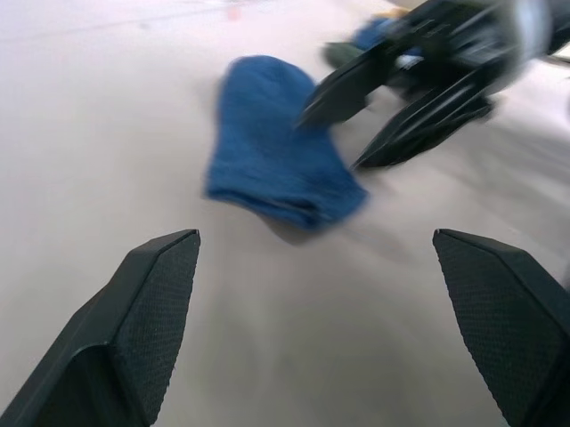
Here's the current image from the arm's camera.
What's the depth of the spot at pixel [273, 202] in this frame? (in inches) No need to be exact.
8 inches

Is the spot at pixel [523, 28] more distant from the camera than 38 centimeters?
Nope

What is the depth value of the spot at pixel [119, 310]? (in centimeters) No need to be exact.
6 centimeters

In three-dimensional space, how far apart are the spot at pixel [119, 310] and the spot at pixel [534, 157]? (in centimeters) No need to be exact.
33 centimeters

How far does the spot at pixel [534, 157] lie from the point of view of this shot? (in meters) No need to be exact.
0.28 meters

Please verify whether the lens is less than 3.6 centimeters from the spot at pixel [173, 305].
Nope

